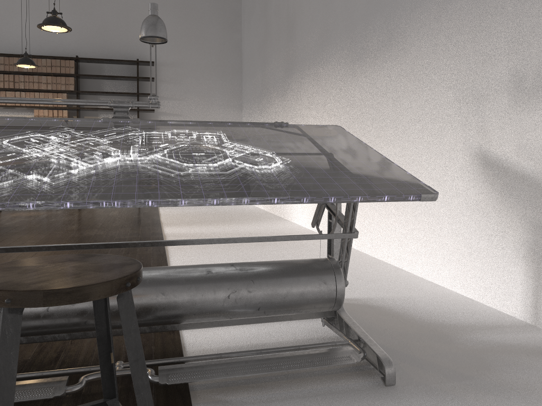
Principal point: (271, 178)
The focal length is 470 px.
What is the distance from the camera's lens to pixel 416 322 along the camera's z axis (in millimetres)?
2131

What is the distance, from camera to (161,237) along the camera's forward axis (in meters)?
4.48

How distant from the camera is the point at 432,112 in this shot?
284 cm

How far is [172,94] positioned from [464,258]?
22.1 feet

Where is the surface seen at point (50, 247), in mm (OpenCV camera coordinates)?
(-681, 212, 1445)

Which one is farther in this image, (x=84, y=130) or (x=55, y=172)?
(x=84, y=130)

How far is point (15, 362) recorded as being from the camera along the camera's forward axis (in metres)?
0.78

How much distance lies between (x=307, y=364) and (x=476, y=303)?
1.32 metres

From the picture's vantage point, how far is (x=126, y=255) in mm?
3639

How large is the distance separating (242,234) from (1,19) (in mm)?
5974

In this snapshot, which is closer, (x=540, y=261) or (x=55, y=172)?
(x=55, y=172)

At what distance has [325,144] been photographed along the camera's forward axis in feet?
6.57

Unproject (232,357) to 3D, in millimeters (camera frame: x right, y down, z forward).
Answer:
(-135, 621, 1629)

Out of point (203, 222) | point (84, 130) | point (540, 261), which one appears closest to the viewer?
point (84, 130)

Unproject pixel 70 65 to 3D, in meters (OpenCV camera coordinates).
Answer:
(-3.31, -1.86, 7.71)

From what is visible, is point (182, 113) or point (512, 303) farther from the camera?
point (182, 113)

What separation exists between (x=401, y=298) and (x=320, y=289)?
1.02 meters

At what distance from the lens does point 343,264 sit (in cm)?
174

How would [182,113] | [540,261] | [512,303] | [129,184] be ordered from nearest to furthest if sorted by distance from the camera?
[129,184]
[540,261]
[512,303]
[182,113]

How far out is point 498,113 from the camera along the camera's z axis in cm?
230

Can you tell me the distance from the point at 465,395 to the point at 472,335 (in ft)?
1.82

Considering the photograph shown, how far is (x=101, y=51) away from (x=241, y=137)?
22.8ft

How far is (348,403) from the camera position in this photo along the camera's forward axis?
1.42 m
